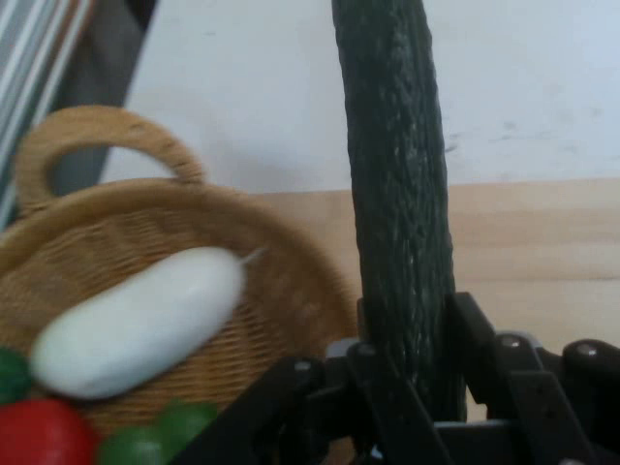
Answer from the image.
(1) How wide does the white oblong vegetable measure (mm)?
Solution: That'd be about 56 millimeters.
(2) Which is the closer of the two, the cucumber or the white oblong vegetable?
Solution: The nearer one is the cucumber.
